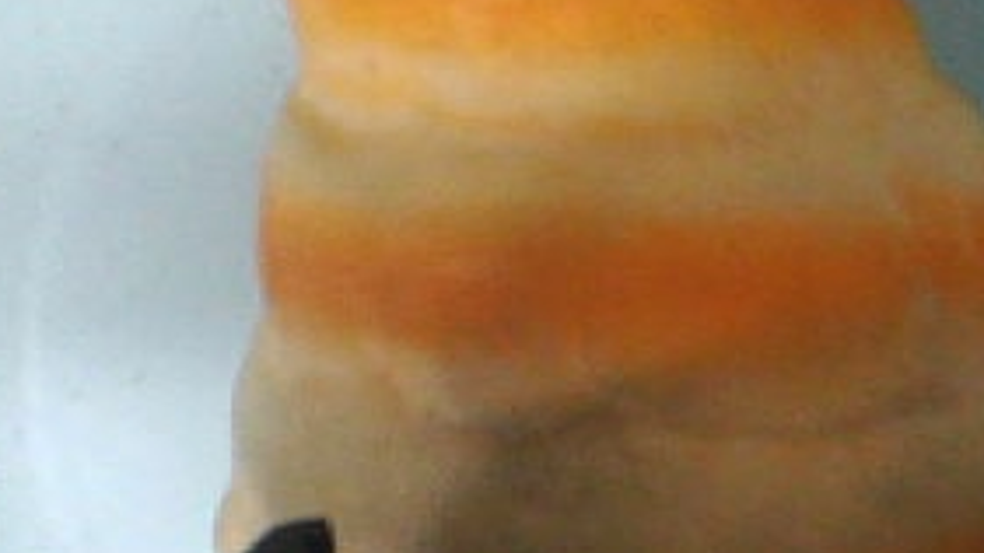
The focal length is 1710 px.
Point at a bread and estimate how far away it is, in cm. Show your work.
Location: (709, 418)
Endpoints: (225, 546), (946, 81)
Size in pixels = √((946 - 225)² + (546 - 81)²) = 858 px
Real size ≈ 7.2 cm
Depth = focal length · real size / size in pixels = 1710 · 7.2 / 858 = 14.3 cm
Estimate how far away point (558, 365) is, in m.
0.130
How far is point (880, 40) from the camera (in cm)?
14.4
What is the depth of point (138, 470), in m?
0.175
